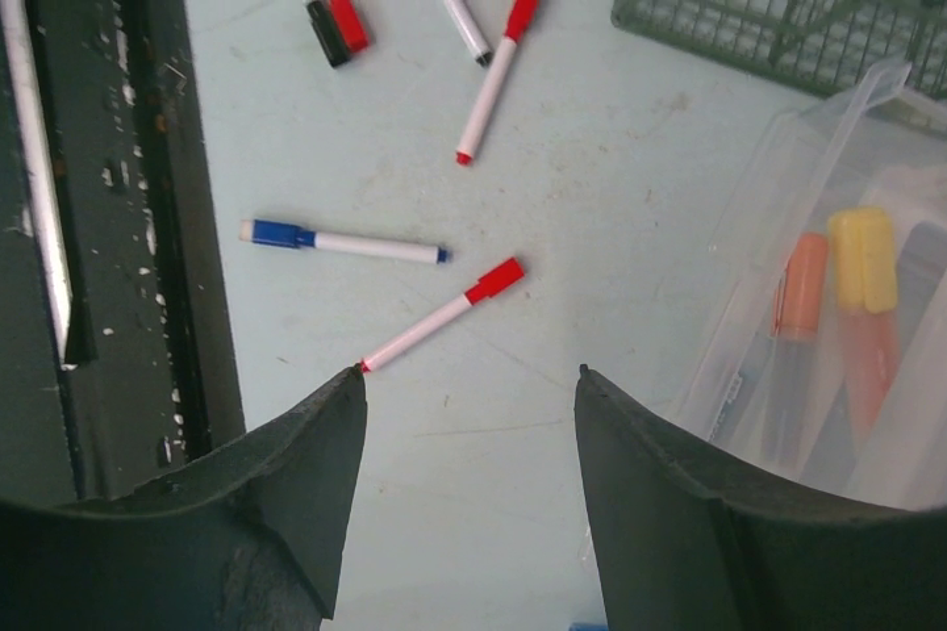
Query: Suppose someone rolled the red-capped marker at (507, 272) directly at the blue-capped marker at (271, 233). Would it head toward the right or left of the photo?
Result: left
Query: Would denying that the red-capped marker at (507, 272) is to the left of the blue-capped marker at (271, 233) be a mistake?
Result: no
